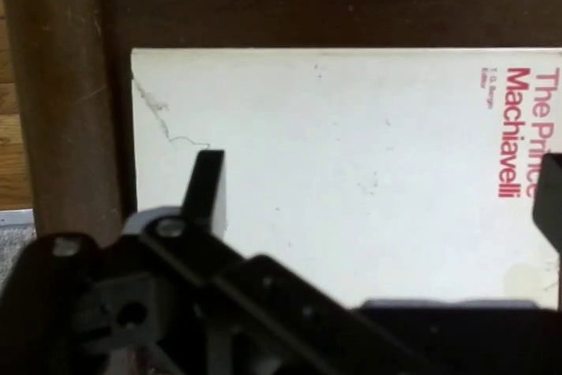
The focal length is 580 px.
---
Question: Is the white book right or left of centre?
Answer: Right.

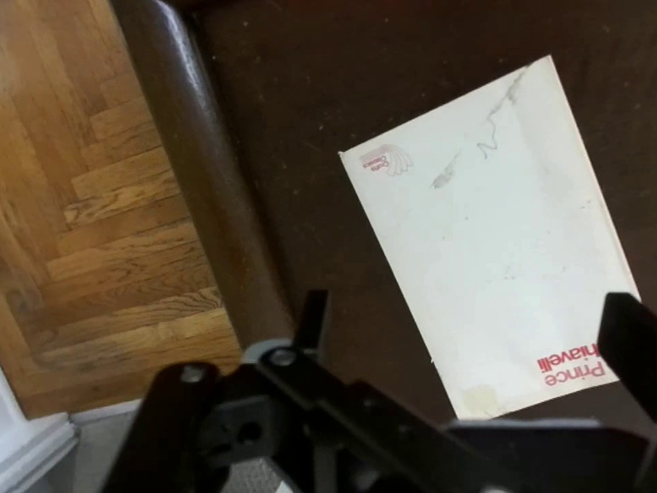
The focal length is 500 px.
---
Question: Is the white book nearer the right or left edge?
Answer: Right.

